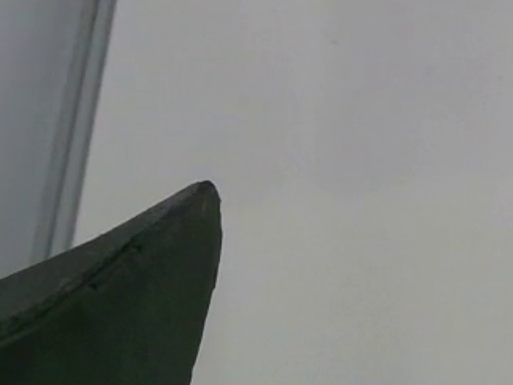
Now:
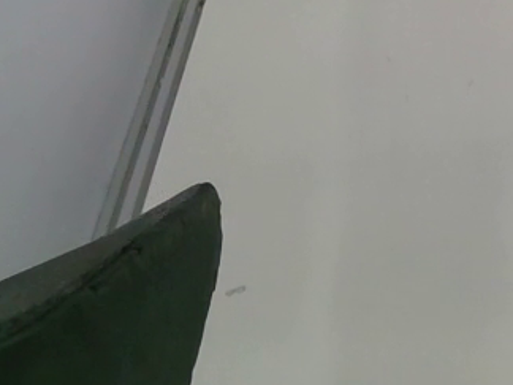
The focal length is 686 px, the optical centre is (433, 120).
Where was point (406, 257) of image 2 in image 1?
[363, 291]
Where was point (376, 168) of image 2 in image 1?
[326, 180]
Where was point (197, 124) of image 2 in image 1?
[125, 127]
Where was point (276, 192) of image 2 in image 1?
hidden
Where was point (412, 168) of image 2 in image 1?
[367, 179]
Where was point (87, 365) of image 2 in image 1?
on the gripper
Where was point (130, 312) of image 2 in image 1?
on the gripper
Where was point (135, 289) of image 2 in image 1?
on the gripper
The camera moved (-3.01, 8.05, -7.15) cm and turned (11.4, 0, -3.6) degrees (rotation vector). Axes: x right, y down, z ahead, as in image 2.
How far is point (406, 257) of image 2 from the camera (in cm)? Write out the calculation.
In image 1: (363, 291)
Lens distortion: small
Without the rotation = (363, 291) rotated by (-11.4, 0, 3.6) degrees = (342, 440)
Shift in y = 440 - 257 = 183 px
Pixels from centre = 440 - 120 = 320 px
Depth = (focal length * move down - pixels from centre * move ahead) / shift = (686 * 8.05 - 320 * (-7.15)) / 183 = (5522.3 - (-2288)) / 183 = 7810.3 / 183 = 42.7 cm
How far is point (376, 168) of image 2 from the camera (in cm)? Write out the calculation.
In image 1: (326, 180)
Lens distortion: small
Without the rotation = (326, 180) rotated by (-11.4, 0, 3.6) degrees = (314, 315)
Shift in y = 315 - 168 = 147 px
Pixels from centre = 315 - 120 = 195 px
Depth = (focal length * move down - pixels from centre * move ahead) / shift = (686 * 8.05 - 195 * (-7.15)) / 147 = (5522.3 - (-1394.25)) / 147 = 6916.55 / 147 = 47.1 cm
